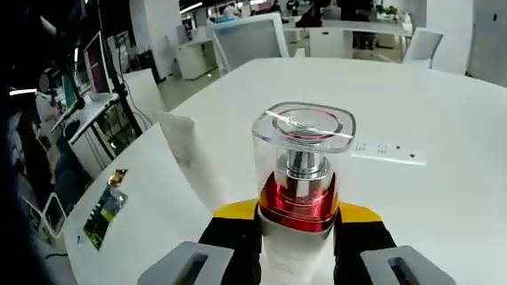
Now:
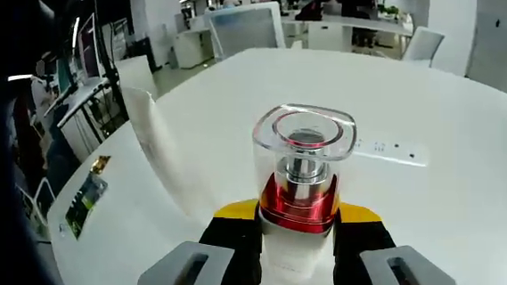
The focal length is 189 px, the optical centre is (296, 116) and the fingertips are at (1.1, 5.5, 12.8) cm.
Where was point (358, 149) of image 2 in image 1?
[362, 152]
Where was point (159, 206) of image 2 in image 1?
[182, 214]
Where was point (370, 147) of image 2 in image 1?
[373, 150]
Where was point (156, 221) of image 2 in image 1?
[179, 228]
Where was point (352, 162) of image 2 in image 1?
[353, 162]
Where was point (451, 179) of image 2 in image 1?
[449, 175]
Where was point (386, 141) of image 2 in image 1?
[388, 143]
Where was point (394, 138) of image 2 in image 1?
[395, 140]
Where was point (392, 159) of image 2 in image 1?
[394, 160]
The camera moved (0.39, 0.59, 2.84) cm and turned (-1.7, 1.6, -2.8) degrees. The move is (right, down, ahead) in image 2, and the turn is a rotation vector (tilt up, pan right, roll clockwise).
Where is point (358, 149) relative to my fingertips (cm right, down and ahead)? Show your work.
Same point in image 1: (362, 152)
Lens distortion: small
Without the rotation = (362, 152) rotated by (1.7, -1.6, 2.8) degrees = (354, 149)
Disparity in x = 354 − 358 = -4 px, too small to triangulate
Depth by eye ≈ 29.5 cm
Right of the camera ≈ 10.3 cm
Down from the camera ≈ 5.4 cm
Offset = (right, down, depth) − fingertips = (10.3, 5.4, 29.5) − (1.1, 5.5, 12.8) = (9.2, -0.1, 16.7) cm
Between the fingers? no
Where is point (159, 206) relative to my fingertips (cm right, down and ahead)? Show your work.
Same point in image 1: (182, 214)
Lens distortion: too large to triangulate
Depth by eye ≈ 20.1 cm
Right of the camera ≈ -20.0 cm
Down from the camera ≈ 13.2 cm
Offset = (right, down, depth) − fingertips = (-20.0, 13.2, 20.1) − (1.1, 5.5, 12.8) = (-21.1, 7.7, 7.3) cm
Between the fingers? no
